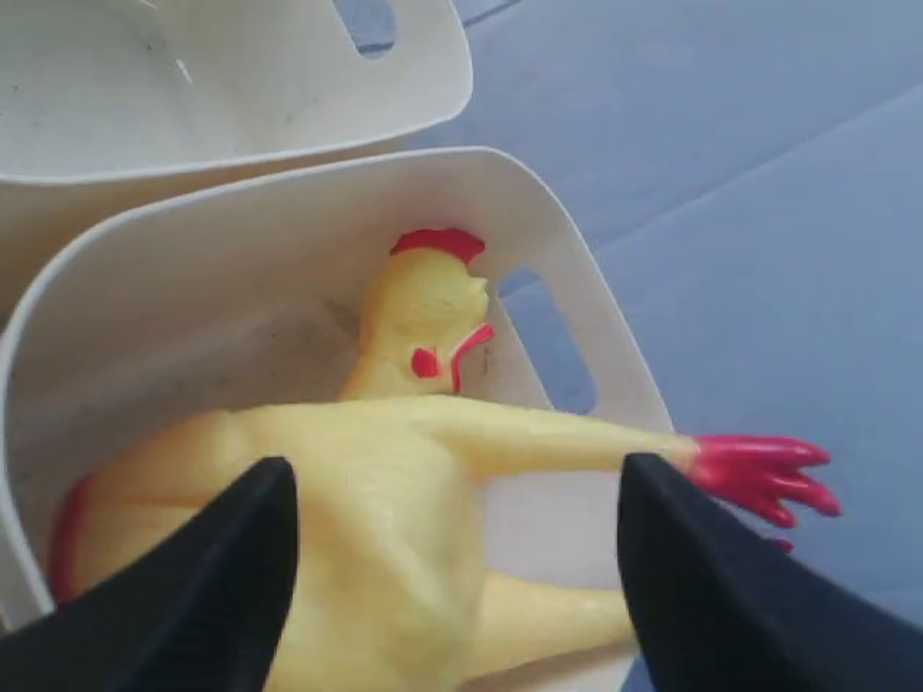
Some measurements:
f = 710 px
If the camera faces along -z, as in OpenGL, which would have the smaller z coordinate, the chicken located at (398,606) or the red comb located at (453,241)?
(A) the red comb (B) the chicken
Answer: (A)
If a function returns true when its first argument is farther from the camera, does `check(the chicken, the red comb)` return true?
(A) no (B) yes
Answer: (A)
Which of the chicken or the red comb has the larger y coordinate if y increases downward in the image?
(A) the red comb (B) the chicken
Answer: (B)
With y measured downward from the top of the image, whose center has the higher y number, the chicken or the red comb?
(A) the red comb (B) the chicken
Answer: (B)
